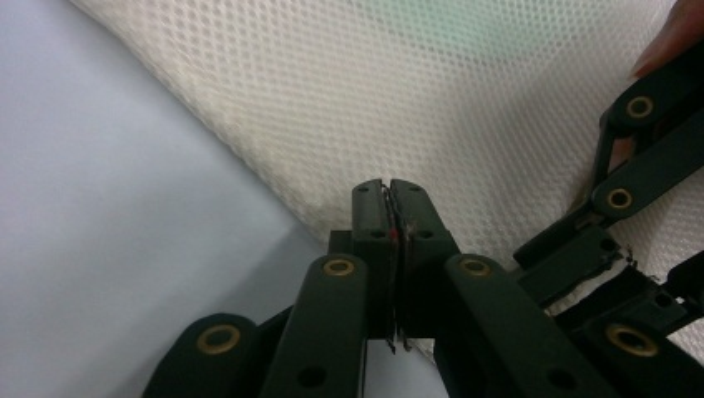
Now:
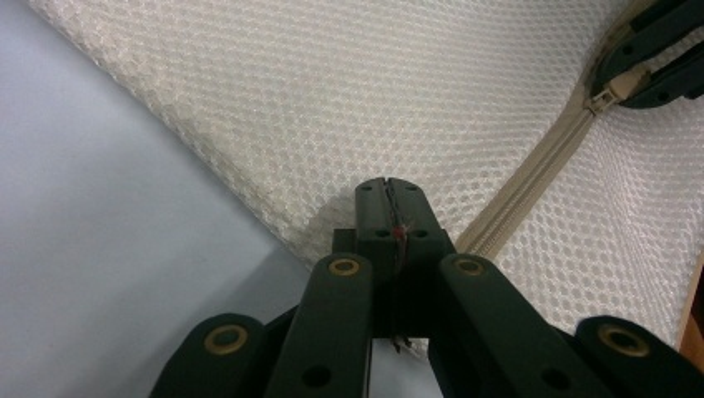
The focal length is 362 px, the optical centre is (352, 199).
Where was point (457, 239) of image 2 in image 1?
hidden
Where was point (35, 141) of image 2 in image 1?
[152, 190]
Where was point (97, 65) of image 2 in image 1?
[203, 125]
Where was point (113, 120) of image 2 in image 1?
[215, 172]
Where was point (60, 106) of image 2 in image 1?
[172, 160]
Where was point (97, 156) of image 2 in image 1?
[200, 204]
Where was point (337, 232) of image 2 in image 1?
on the gripper
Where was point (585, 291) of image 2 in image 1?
hidden
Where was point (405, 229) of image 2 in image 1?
on the gripper
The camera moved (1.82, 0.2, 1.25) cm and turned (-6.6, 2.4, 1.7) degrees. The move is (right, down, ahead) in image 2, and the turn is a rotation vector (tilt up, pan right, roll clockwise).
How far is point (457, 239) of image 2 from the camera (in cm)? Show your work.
Same point in image 1: hidden, so can't triangulate
Depth by eye ≈ 10.3 cm
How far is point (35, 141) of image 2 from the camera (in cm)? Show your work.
Same point in image 1: (152, 190)
Lens distortion: small
Corrected for the turn = (152, 190) rotated by (6.6, -2.4, -1.7) degrees = (129, 154)
Shift in x = 129 - 35 = 94 px
Pixels from centre = 129 - 352 = -223 px
Depth = (focal length * move right - pixels from centre * move ahead) / shift = (362 * 1.82 - (-223) * 1.25) / 94 = (658.84 - (-278.75)) / 94 = 937.59 / 94 = 10.0 cm
